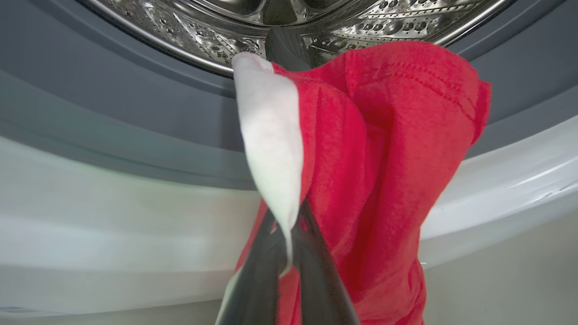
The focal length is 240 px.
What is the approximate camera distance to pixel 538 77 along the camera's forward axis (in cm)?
9.8

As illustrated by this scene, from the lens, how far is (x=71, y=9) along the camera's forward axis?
0.10 metres

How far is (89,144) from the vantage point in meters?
0.08

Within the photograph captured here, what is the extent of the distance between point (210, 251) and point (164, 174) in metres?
0.08

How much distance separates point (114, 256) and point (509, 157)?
250mm

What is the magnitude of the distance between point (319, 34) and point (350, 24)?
0.05 metres

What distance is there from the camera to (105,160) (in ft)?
0.29

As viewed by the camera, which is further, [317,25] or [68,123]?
[317,25]

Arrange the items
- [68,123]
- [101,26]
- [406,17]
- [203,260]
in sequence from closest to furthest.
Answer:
[68,123] → [101,26] → [203,260] → [406,17]

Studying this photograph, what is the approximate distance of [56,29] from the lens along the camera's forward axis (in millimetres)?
86

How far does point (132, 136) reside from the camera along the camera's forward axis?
0.280ft

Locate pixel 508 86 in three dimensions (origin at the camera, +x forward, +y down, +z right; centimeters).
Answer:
(10.6, -3.6, 10.4)

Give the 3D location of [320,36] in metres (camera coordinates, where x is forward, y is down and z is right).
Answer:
(0.360, -0.192, 0.048)

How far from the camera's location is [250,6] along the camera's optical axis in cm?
33.3

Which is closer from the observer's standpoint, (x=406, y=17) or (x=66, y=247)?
(x=66, y=247)

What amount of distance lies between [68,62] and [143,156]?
41mm

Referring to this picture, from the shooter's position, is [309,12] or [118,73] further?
[309,12]

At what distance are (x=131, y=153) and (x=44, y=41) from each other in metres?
0.05

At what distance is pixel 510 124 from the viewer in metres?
0.10

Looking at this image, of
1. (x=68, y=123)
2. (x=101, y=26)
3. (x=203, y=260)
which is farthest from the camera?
(x=203, y=260)

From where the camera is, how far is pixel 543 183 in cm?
15.4

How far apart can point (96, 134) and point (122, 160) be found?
0.01m

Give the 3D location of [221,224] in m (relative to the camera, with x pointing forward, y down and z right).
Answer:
(0.158, 0.041, -0.044)
